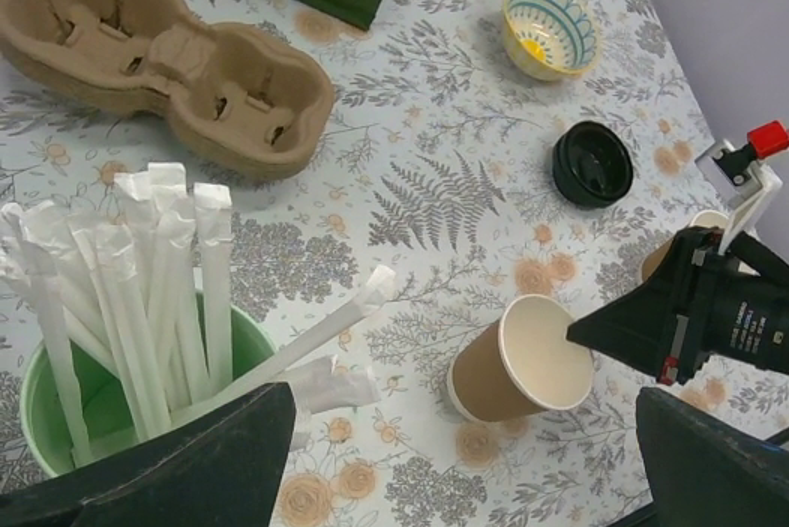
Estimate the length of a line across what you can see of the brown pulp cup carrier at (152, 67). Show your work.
Physical size: about 9.1 cm
Endpoints: (131, 115), (182, 1)
Size in pixels = sqrt((182 - 131)^2 + (115 - 1)^2) = 125 px
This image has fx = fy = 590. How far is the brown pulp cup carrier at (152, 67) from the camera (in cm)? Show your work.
Distance from the camera = focal length * physical size / size in pixels = 590 * 9.1 / 125 = 43.0 cm
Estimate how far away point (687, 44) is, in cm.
82.6
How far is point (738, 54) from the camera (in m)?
0.77
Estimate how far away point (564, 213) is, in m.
0.62
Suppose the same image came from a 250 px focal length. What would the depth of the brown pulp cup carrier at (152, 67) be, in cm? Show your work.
Distance from the camera = focal length * physical size / size in pixels = 250 * 9.1 / 125 = 18.2 cm
